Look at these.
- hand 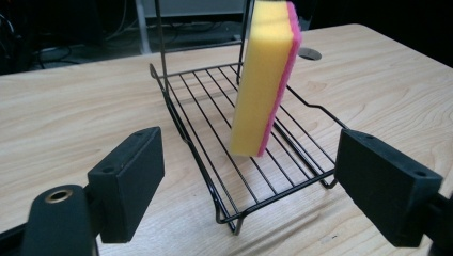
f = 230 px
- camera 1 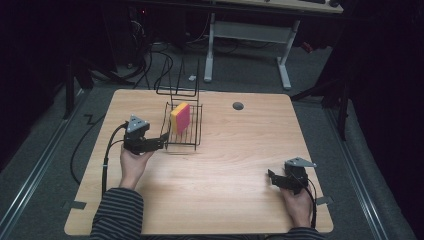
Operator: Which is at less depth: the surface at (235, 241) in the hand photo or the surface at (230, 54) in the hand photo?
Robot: surface at (235, 241) in the hand photo
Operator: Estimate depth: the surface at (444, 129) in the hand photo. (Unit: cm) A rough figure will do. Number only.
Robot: 32
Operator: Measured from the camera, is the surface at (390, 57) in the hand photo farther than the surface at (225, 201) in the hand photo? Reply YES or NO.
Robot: YES
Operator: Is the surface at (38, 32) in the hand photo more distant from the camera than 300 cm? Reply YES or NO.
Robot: NO
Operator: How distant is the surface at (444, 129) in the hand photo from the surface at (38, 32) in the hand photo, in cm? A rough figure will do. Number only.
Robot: 201
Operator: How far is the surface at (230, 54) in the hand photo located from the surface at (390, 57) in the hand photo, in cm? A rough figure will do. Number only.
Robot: 33
